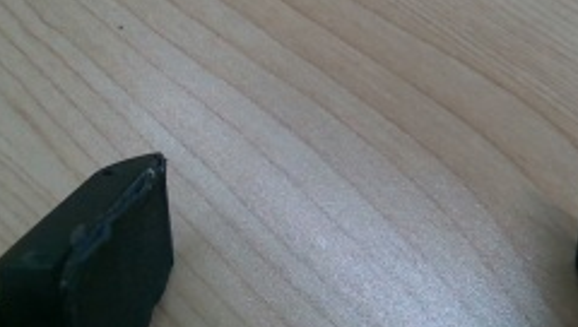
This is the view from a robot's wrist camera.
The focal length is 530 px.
[request] Taking 30 cm as the threshold, is the spot at <528, 22> beyond it from the camera? Return a boolean.
[reply] false
[request] i need the depth for the spot at <193, 32>
A rough figure will do.
[reply] 13 cm
[request] How far off is the spot at <564, 227> from whoever took this picture? A rough figure will do.
[reply] 10 cm
[request] Which sits further from the lens, the spot at <42, 256> or the spot at <263, 1>?
[reply] the spot at <263, 1>
[request] Let me know whether the spot at <427, 54> is farther from the camera than 6 cm. Return a boolean.
[reply] true
[request] what depth is the spot at <116, 37> at
A rough figure will do.
[reply] 13 cm
